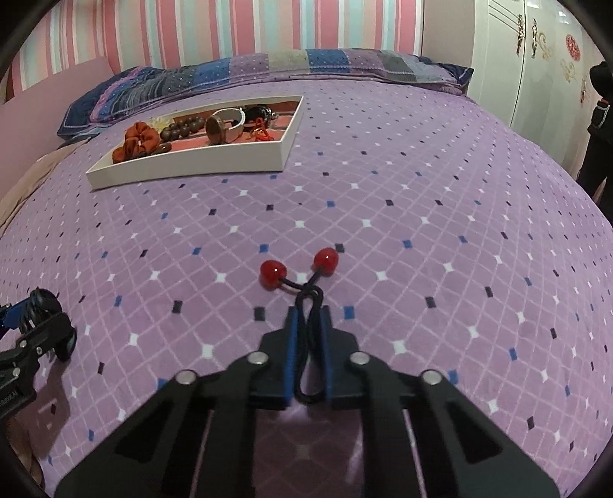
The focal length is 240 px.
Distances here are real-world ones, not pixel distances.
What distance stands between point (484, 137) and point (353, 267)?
1.616ft

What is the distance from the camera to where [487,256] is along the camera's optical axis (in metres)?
0.153

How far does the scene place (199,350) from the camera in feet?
0.369

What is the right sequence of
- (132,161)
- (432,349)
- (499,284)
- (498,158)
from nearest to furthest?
(432,349), (499,284), (132,161), (498,158)

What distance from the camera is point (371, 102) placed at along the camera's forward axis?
18.36 inches

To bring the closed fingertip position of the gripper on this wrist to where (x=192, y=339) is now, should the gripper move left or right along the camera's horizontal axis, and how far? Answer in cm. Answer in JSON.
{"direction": "left", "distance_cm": 6.6}

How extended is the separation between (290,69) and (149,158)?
2.700 feet

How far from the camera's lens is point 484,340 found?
0.108 meters

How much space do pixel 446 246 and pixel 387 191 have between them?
0.262 feet

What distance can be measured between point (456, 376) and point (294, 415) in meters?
0.087

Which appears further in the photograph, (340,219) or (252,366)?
(340,219)

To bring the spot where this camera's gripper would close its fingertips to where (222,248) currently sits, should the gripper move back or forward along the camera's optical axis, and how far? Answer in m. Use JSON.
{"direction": "forward", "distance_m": 0.038}

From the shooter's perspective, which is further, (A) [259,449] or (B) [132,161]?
(B) [132,161]

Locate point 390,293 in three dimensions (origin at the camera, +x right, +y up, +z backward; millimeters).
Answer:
(52, -26, -138)

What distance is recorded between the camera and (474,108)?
2.057 feet

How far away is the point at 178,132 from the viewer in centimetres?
33.5

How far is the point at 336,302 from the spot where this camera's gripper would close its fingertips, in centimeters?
1.8

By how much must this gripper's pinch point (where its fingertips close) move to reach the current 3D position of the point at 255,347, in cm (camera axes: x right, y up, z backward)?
(-2.8, -1.4, 1.5)

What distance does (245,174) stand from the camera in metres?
0.242

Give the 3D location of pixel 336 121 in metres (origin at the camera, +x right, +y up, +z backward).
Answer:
(0.049, 0.220, -0.355)

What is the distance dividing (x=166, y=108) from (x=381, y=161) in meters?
0.850

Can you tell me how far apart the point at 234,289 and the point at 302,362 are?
0.064 metres

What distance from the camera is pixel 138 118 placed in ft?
2.078

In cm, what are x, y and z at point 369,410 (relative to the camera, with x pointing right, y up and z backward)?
(1.7, -4.4, -5.3)

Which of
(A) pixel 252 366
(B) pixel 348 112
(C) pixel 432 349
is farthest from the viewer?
(B) pixel 348 112

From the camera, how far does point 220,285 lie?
14.4 centimetres
